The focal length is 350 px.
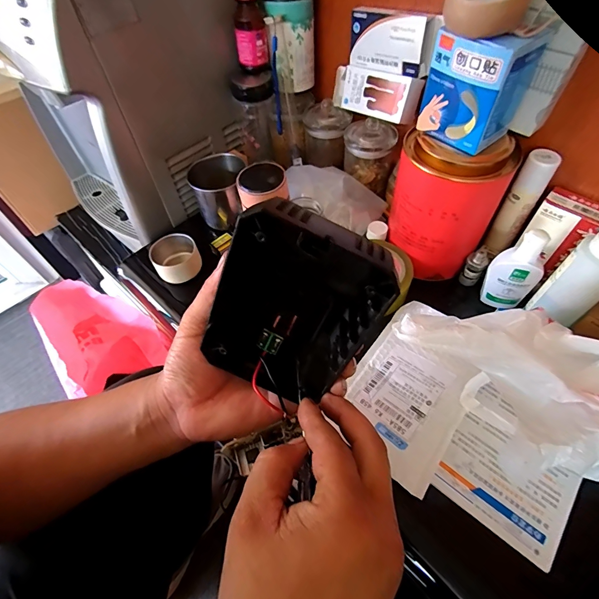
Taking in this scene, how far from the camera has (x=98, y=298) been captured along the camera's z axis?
0.571m

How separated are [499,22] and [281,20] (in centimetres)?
29.5

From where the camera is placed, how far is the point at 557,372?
31.9 centimetres

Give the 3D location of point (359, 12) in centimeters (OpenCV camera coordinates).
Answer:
(7.4, -35.8, 43.3)

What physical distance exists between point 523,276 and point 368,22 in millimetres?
369

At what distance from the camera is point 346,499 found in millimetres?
157

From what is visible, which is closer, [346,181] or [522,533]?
[522,533]

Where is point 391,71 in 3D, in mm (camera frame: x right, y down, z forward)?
(119, -296, 451)

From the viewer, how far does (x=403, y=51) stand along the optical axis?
42.8 cm

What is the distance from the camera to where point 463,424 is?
0.380 meters

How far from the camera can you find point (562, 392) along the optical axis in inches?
10.43

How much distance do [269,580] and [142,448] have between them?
0.164 meters

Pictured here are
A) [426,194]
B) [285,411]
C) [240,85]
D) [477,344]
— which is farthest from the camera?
[240,85]

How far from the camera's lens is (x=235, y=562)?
0.516 feet

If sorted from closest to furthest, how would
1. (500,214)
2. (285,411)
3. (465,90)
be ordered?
1. (285,411)
2. (465,90)
3. (500,214)

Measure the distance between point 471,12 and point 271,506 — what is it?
394mm

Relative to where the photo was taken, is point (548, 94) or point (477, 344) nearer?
point (477, 344)

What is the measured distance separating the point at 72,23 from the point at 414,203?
16.01 inches

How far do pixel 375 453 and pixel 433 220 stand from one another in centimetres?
31.1

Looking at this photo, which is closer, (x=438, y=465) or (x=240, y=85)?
(x=438, y=465)

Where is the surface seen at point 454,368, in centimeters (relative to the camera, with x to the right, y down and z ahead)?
(17.8, 8.0, 40.2)

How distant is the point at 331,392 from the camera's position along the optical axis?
0.238 m

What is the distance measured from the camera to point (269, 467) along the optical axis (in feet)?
0.614
